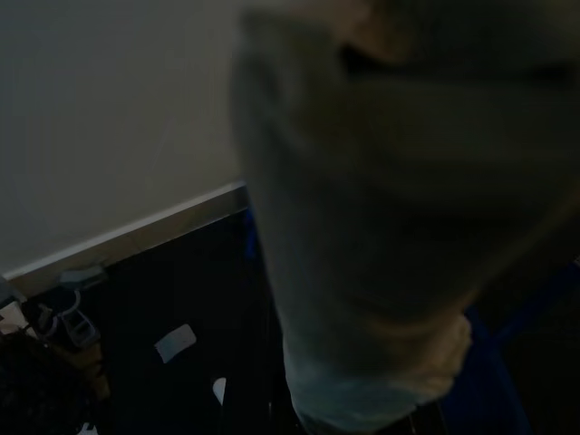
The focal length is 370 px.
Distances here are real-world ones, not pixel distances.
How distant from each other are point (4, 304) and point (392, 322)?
81.4cm

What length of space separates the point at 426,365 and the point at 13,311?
0.80 m

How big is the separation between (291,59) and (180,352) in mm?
683

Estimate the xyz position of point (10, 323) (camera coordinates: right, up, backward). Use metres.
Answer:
(-0.502, -0.192, -0.649)

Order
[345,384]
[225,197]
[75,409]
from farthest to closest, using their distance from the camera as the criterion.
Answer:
[225,197], [75,409], [345,384]

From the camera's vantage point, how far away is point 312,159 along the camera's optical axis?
0.310ft

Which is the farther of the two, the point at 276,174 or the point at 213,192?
the point at 213,192

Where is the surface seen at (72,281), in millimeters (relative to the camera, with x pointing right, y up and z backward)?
(-432, -130, -714)

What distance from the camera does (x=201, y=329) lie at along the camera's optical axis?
0.70 meters

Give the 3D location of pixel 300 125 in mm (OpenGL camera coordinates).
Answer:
(2, 23, -95)

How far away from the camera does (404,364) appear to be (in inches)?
3.63

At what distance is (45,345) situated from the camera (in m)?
0.64

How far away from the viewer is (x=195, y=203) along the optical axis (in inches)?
30.07

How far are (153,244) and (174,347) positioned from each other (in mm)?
225

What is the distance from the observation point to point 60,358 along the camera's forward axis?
0.64 meters

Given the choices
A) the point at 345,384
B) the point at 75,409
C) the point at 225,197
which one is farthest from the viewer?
the point at 225,197

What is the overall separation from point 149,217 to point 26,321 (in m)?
0.28

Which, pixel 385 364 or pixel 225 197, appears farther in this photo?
pixel 225 197

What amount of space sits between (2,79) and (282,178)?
48.5cm

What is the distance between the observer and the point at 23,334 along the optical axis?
2.086 feet

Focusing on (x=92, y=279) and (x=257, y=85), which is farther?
(x=92, y=279)

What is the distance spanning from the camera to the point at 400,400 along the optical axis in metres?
0.09

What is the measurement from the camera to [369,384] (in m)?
0.09
